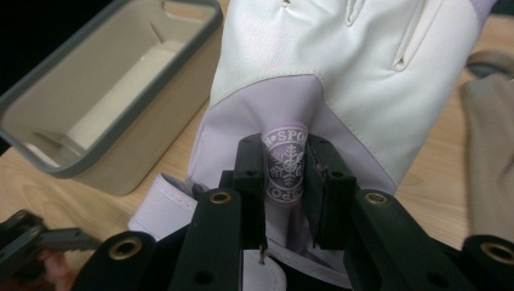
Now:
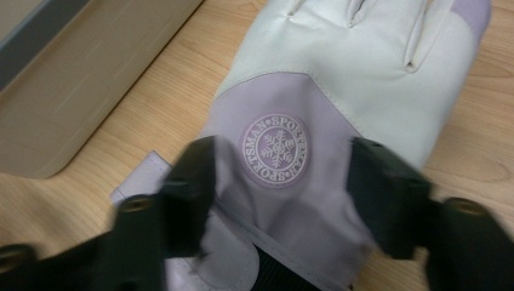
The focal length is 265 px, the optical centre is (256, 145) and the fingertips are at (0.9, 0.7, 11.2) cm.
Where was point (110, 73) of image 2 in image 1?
[171, 123]
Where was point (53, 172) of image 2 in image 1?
[128, 192]
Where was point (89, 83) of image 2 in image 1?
[159, 130]
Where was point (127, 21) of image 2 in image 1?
[185, 90]
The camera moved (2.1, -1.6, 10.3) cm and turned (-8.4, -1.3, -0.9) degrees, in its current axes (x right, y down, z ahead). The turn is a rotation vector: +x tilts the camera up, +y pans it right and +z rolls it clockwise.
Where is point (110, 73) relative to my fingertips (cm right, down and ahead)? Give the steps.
Match in image 1: (171, 123)
Lens distortion: small
Without the rotation = (171, 123) rotated by (8.4, 1.3, 0.9) degrees = (176, 82)
Shift in x = 176 − 110 = 66 px
Pixels from centre = 176 − 256 = -80 px
Depth = (focal length × move right − pixels from centre × move ahead) ÷ shift = (265 × 2.1 − (-80) × 10.3) ÷ 66 = (556.5 − (-824)) ÷ 66 = 1380.5 ÷ 66 = 20.9 cm
Right of the camera = (x − centre x) × depth ÷ focal length = (110 − 256) × 20.9 ÷ 265 = -11.5 cm
Down from the camera = (y − centre y) × depth ÷ focal length = (73 − 145) × 20.9 ÷ 265 = -5.7 cm
Offset = (right, down, depth) − fingertips = (-11.5, -5.7, 20.9) − (0.9, 0.7, 11.2) = (-12.4, -6.4, 9.7) cm
Between the fingers? no
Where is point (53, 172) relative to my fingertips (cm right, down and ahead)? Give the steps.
Match in image 1: (128, 192)
Lens distortion: small
Without the rotation = (128, 192) rotated by (8.4, 1.3, 0.9) degrees = (137, 150)
Shift in x = 137 − 53 = 84 px
Pixels from centre = 137 − 256 = -119 px
Depth = (focal length × move right − pixels from centre × move ahead) ÷ shift = (265 × 2.1 − (-119) × 10.3) ÷ 84 = (556.5 − (-1225.7)) ÷ 84 = 1782.2 ÷ 84 = 21.2 cm
Right of the camera ≈ -16.4 cm
Down from the camera ≈ 2.3 cm
Offset = (right, down, depth) − fingertips = (-16.4, 2.3, 21.2) − (0.9, 0.7, 11.2) = (-17.3, 1.6, 10.0) cm
Between the fingers? no
